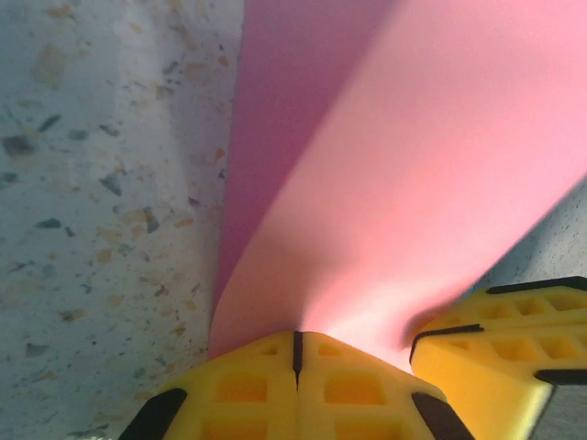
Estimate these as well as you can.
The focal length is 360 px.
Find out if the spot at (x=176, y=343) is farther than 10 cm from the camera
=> no
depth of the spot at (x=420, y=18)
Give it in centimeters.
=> 7.2 cm
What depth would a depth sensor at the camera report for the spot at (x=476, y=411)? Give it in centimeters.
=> 10.7 cm
